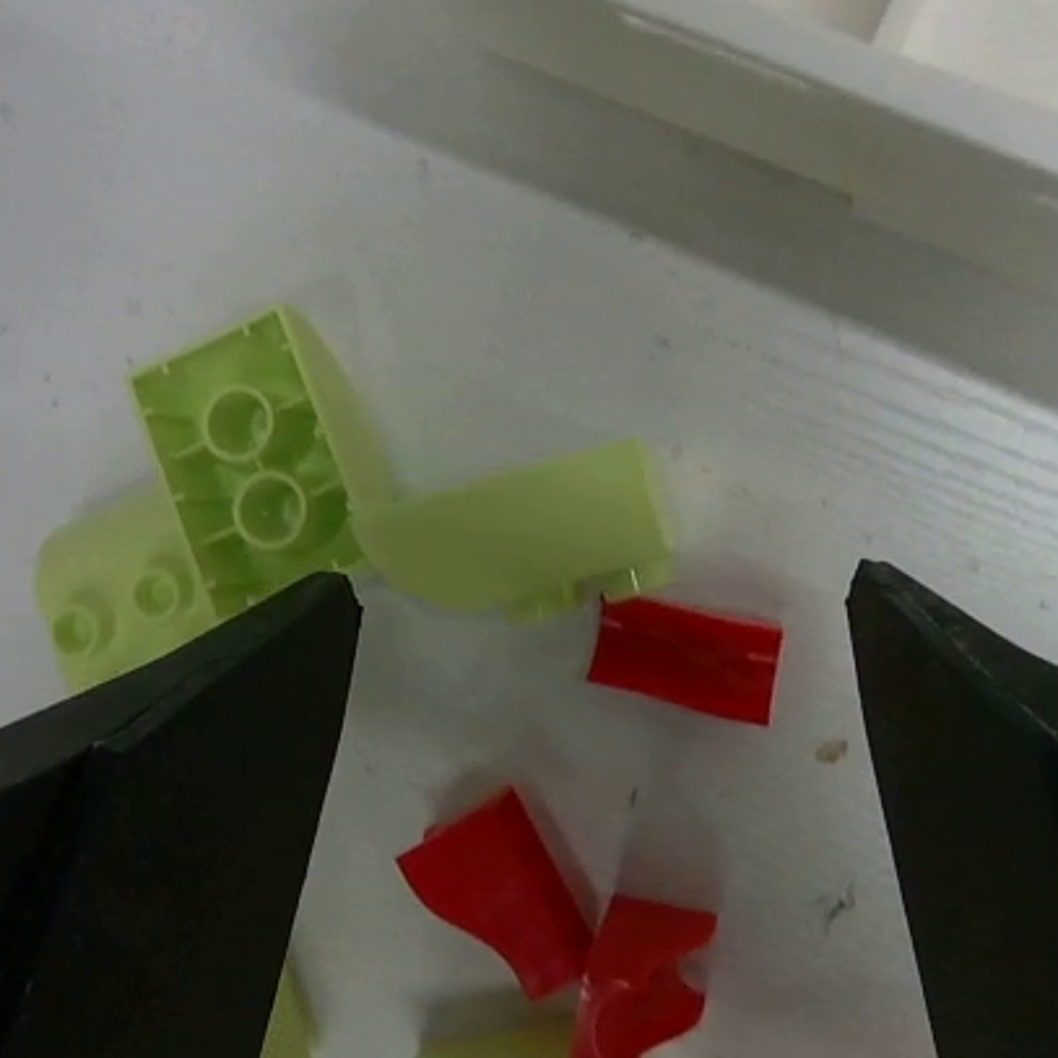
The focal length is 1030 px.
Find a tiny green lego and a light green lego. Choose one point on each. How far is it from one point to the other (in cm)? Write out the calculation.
Tiny green lego: pixel (120, 593), depth ~ 17.5 cm
Light green lego: pixel (258, 430), depth ~ 17.5 cm
Difference across the image ~ 3.7 cm
Depth difference = 17.5 - 17.5 = 0.0 cm
Distance = sqrt(difference across the image**2 + depth difference**2) = sqrt(3.7**2 + 0.0**2) = 3.7 cm
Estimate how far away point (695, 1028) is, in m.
0.18
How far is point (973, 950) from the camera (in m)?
0.10
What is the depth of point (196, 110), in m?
0.20
